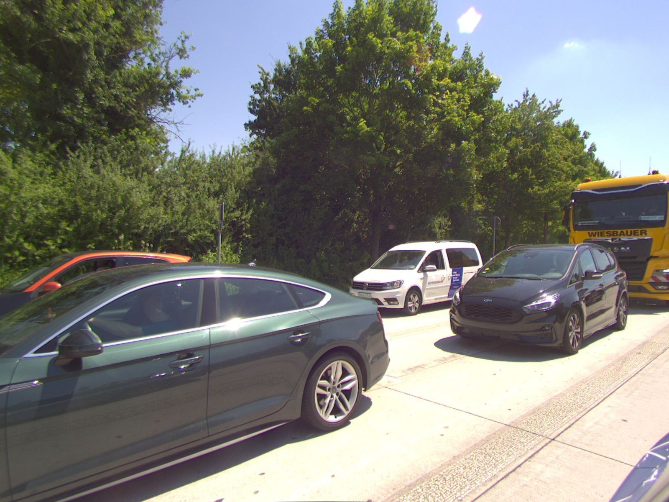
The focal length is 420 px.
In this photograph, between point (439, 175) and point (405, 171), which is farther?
point (439, 175)

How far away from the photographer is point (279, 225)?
658 inches

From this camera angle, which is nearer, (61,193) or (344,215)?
(61,193)

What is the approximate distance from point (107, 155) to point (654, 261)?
15169 millimetres

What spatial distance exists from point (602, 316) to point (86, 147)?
14614mm

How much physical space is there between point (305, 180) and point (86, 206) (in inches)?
356

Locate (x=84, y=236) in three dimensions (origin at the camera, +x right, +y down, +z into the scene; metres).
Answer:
(-6.89, -0.37, 11.29)

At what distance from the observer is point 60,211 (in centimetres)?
1092

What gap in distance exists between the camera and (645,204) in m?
12.7

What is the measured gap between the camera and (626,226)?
36.9ft

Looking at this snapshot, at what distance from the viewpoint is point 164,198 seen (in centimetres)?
1279

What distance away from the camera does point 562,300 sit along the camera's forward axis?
6.02 m

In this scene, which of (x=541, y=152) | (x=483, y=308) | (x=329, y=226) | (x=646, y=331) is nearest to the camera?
(x=483, y=308)

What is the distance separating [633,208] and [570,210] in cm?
211

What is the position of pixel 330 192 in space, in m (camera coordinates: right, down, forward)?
(-0.20, -2.76, 20.36)

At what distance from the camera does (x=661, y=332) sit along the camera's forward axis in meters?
7.61

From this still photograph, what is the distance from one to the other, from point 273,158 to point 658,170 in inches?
591

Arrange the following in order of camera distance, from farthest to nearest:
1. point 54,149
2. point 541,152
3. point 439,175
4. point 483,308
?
point 541,152
point 439,175
point 54,149
point 483,308

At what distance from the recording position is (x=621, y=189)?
11.5 m

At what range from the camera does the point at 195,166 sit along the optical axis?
14726 millimetres

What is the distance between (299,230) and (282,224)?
0.76 meters

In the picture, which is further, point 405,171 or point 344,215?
point 344,215

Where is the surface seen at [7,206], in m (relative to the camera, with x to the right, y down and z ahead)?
(-8.02, -1.05, 10.02)
